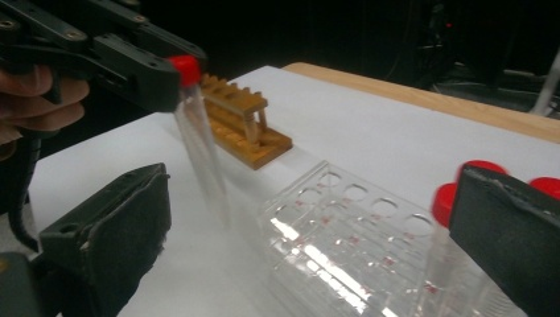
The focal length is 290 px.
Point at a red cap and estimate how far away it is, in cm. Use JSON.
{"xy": [185, 62], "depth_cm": 13.5}
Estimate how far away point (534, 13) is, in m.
1.606
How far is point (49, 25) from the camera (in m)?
0.121
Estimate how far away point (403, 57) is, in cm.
147.7
